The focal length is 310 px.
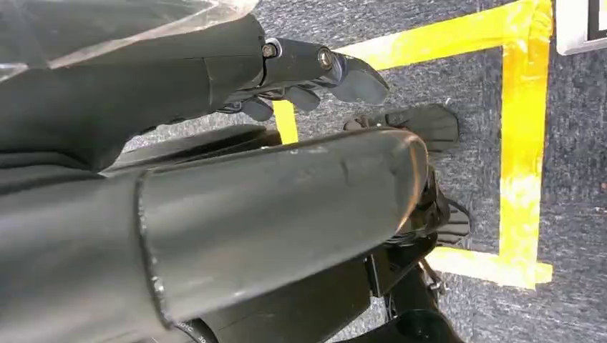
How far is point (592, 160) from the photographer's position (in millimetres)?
485

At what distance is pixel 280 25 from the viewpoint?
2.322ft

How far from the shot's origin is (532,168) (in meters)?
0.53

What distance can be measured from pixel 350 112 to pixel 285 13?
0.895 ft

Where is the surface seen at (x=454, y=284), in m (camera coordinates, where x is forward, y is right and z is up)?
(0.667, 0.320, -0.245)

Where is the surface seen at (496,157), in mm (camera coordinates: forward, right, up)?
(554, 341, 29)

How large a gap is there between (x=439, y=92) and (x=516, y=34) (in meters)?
0.14

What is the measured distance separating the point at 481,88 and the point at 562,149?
16.3 cm

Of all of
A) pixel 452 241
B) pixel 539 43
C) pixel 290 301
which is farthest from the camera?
pixel 452 241

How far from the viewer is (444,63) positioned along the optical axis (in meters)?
0.56

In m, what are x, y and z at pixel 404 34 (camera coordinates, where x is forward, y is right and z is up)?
(0.579, 0.182, 0.264)

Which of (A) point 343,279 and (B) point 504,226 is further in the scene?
(B) point 504,226

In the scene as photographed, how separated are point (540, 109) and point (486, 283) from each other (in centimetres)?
35.9

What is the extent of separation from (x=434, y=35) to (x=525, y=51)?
0.482ft

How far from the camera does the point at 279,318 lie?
6.71 inches

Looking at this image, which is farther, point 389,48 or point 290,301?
point 389,48

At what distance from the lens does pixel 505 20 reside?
0.49m

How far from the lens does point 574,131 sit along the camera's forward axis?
48.5 centimetres

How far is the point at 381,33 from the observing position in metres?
0.60

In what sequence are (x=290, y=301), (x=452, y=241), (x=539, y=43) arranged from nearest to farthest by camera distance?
(x=290, y=301), (x=539, y=43), (x=452, y=241)

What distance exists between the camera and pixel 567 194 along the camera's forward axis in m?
0.51

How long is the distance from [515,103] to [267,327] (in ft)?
1.80
